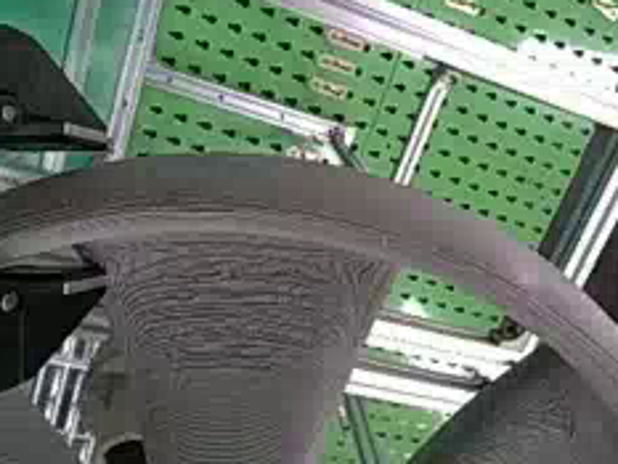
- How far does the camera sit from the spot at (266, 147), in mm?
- 1177 mm
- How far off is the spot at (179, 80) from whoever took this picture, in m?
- 1.103 m
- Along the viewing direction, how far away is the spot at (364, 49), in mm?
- 1130 mm
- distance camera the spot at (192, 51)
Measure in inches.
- 43.0 in
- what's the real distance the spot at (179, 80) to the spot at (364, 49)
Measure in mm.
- 371 mm
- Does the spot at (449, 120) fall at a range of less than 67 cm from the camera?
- no
